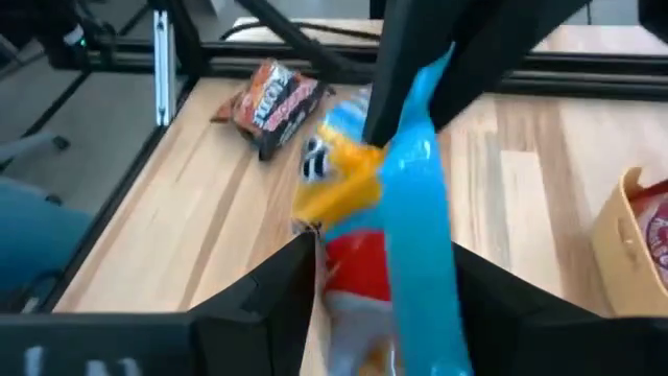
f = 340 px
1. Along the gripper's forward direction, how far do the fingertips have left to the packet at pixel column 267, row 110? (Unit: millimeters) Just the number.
335
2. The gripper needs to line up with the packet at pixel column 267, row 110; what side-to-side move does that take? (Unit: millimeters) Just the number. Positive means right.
-99
